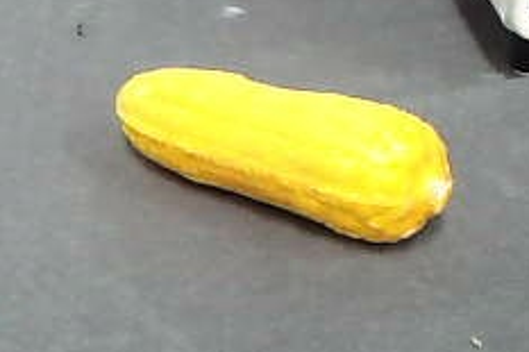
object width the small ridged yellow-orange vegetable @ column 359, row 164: 4.0cm
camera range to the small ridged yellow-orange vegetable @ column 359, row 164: 33.0cm
